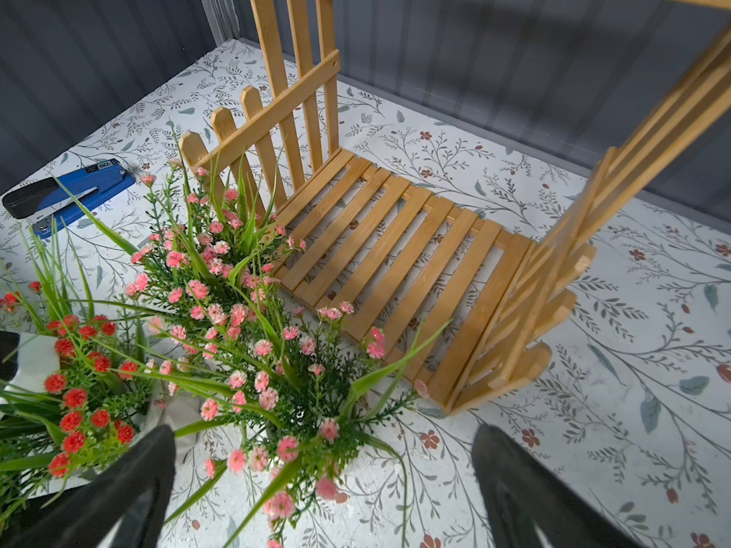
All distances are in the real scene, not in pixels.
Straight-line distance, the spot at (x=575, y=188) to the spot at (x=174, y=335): 0.509 metres.
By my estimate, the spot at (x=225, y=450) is 0.286 metres from the camera.
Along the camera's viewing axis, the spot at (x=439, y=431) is 0.304 metres out.
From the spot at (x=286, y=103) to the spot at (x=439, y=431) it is 0.344 metres.
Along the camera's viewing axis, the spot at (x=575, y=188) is 0.454 metres out.
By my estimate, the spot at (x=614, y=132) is 0.451 metres from the camera.
